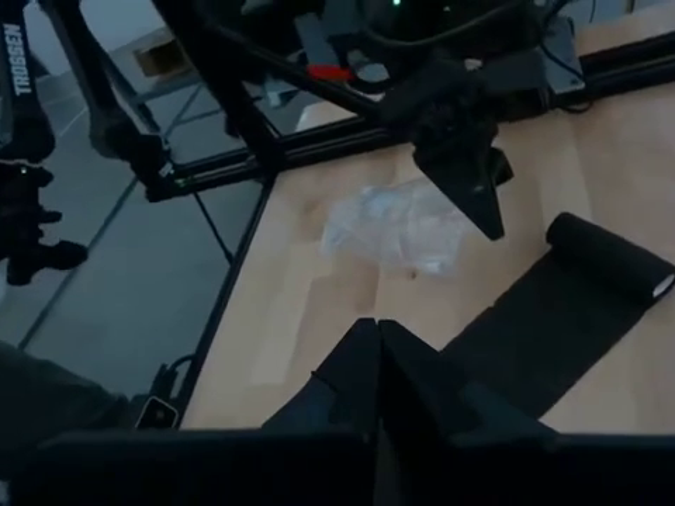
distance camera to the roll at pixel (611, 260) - 37.6 centimetres
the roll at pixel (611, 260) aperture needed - 4.0 centimetres
